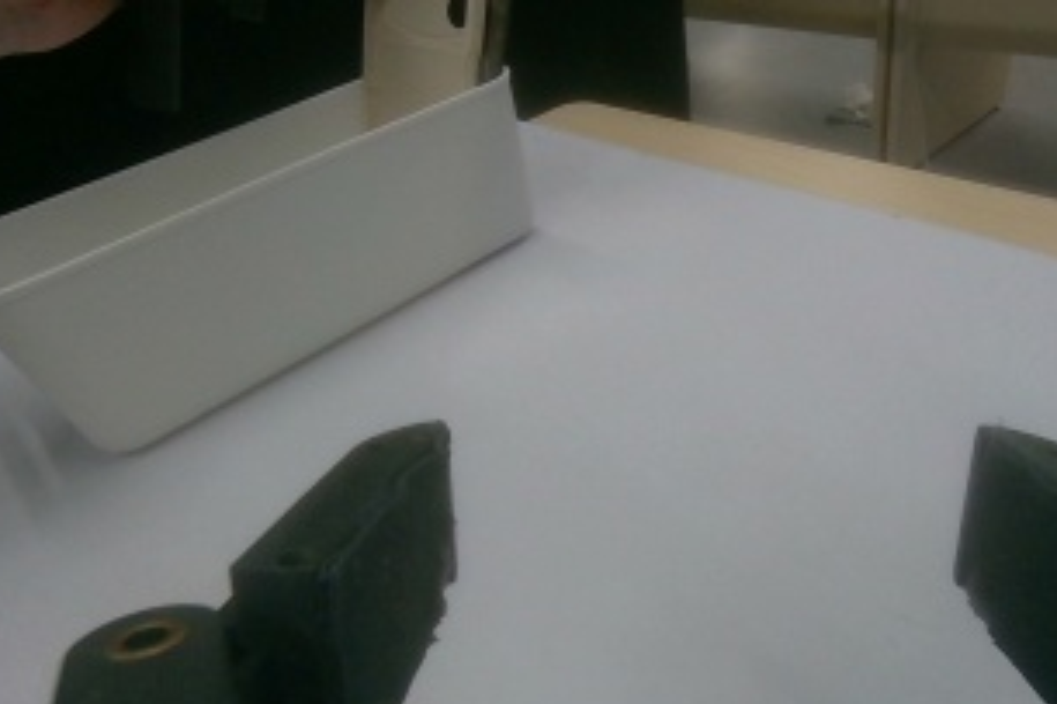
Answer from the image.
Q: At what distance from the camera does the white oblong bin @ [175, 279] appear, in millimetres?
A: 329 mm
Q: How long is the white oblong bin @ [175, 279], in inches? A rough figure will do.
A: 10 in
